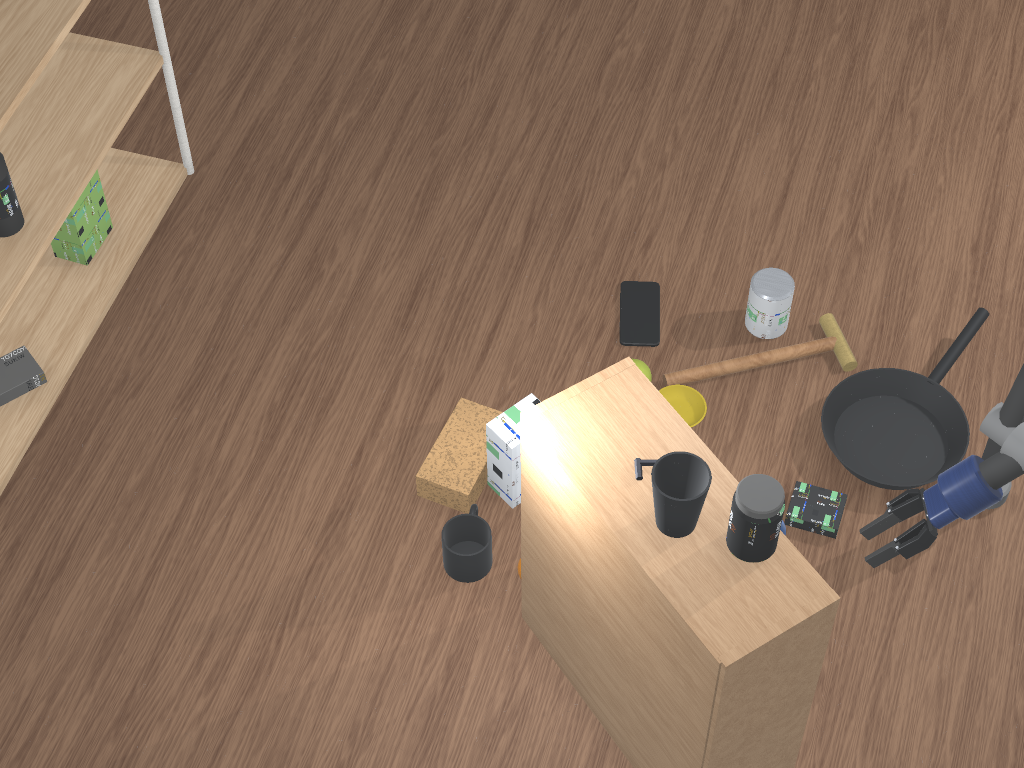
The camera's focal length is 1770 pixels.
Estimate the true distance between the box near (458,458) and the hammer near (773,357).
1) 0.08 meters
2) 0.29 meters
3) 0.15 meters
4) 0.58 meters
=> 4
Estimate the true distance between the can near (769,303) and point (325,395).
1) 0.43 meters
2) 0.24 meters
3) 0.76 meters
=> 3
Estimate the true distance between point (64,224) and the pan near (899,421).
1) 1.46 meters
2) 0.88 meters
=> 1
Estimate the true distance between point (918,528) and point (537,617).
1) 0.57 meters
2) 0.34 meters
=> 1
Estimate the true distance between point (163,376) and point (337,502).
1) 0.40 meters
2) 1.70 meters
3) 0.83 meters
4) 0.20 meters
=> 1
How far into the scene is the can near (769,303), counting from the camera?
1) 1.86 meters
2) 2.97 meters
3) 1.16 meters
4) 4.76 meters
=> 2
